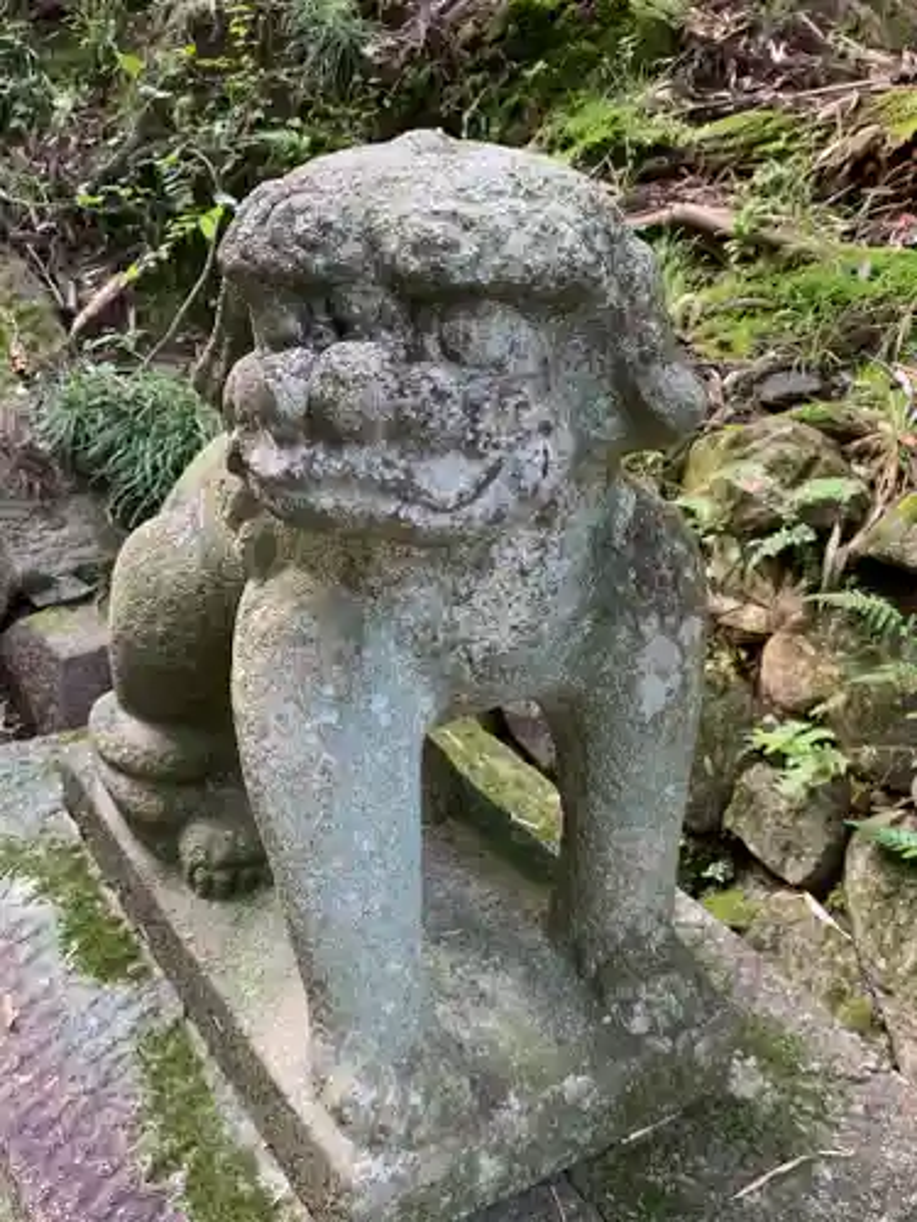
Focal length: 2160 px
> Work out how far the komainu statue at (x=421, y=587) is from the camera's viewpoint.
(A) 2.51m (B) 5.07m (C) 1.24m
C
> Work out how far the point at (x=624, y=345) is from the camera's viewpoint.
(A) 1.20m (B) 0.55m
A
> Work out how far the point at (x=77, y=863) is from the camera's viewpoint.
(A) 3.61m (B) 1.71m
B
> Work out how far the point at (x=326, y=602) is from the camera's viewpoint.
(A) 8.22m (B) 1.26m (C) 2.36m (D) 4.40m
B
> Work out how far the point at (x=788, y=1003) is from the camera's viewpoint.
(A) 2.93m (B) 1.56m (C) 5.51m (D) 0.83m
B
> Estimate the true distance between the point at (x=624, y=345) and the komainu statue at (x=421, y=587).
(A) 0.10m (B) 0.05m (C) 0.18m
C
